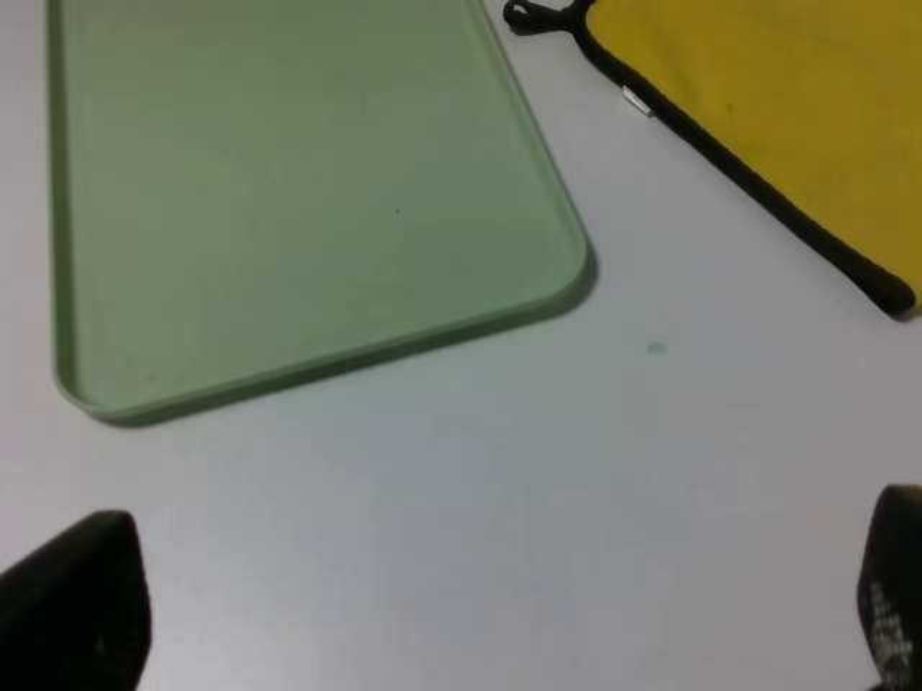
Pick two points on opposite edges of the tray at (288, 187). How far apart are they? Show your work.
True span ≈ 27.7 cm
Edge pixels: (52, 213), (569, 202)
Span in pixels = √((569 − 52)² + (213 − 202)²) = 517 px
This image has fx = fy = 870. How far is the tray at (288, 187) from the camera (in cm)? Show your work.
Depth = focal length × true span ÷ span in pixels = 870 × 27.7 ÷ 517 = 46.6 cm
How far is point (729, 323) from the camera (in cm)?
42.7
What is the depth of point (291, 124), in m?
0.508
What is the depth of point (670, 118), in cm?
49.3
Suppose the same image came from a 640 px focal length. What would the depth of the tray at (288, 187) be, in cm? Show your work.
Depth = focal length × true span ÷ span in pixels = 640 × 27.7 ÷ 517 = 34.3 cm
